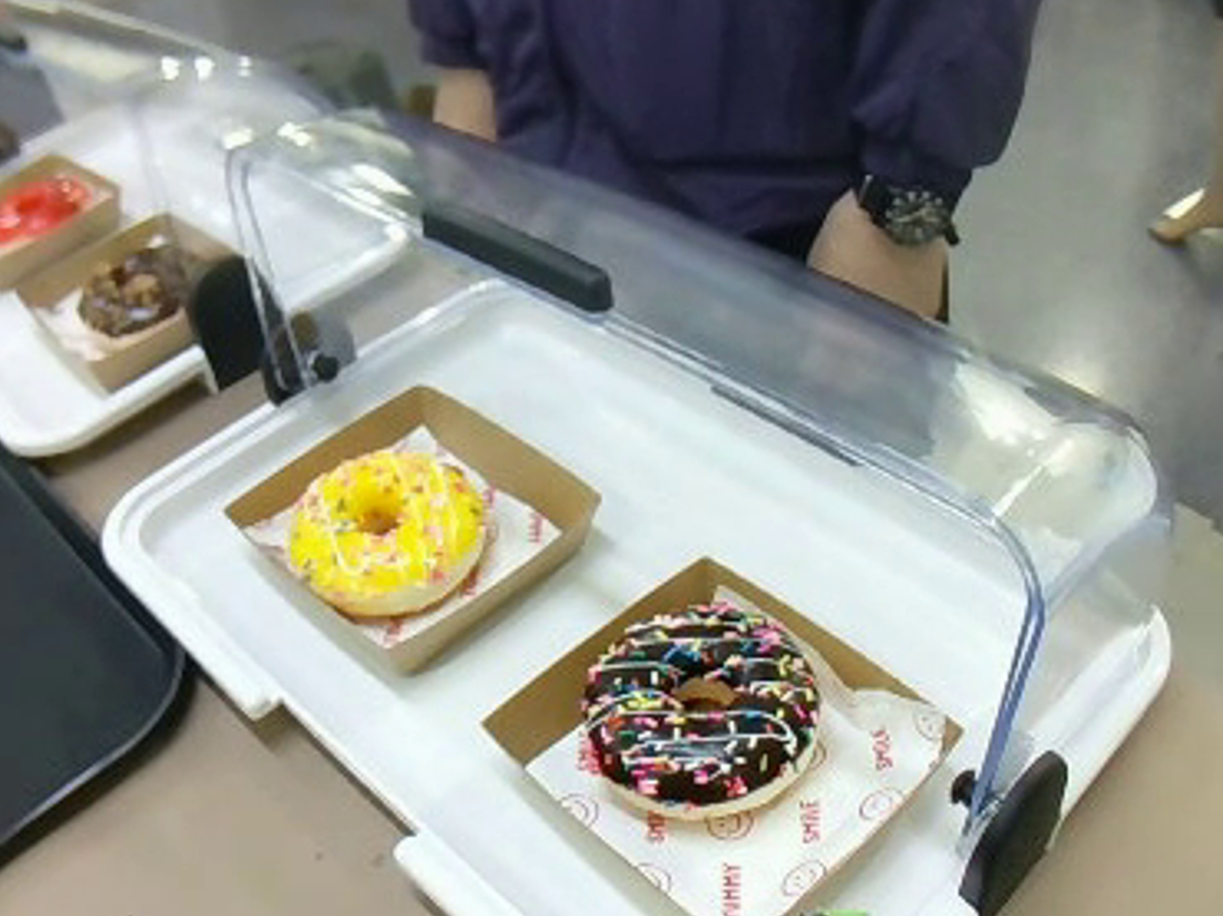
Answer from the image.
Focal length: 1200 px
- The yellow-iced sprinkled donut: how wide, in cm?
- around 9cm
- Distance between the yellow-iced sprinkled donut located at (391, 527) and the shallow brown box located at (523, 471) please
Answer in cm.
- around 7cm
